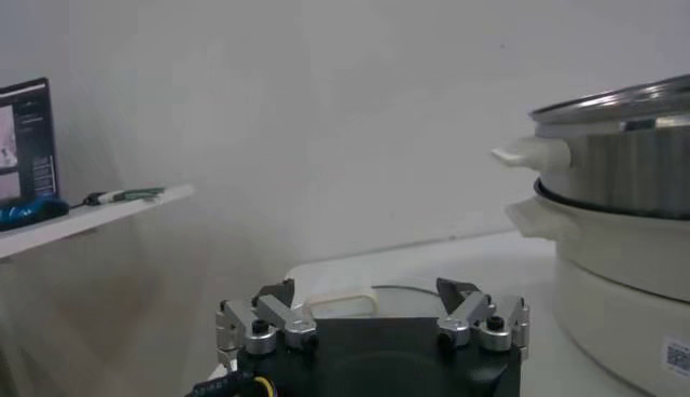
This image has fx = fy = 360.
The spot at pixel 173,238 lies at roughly 77cm from the camera.
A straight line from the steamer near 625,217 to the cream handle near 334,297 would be 27cm long.
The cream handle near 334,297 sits 39cm from the camera.
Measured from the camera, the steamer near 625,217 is 22cm away.
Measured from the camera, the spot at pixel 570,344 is 32cm away.
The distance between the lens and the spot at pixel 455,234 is 68cm.
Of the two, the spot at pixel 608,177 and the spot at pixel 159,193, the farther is the spot at pixel 159,193.
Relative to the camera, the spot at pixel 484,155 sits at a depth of 64cm.
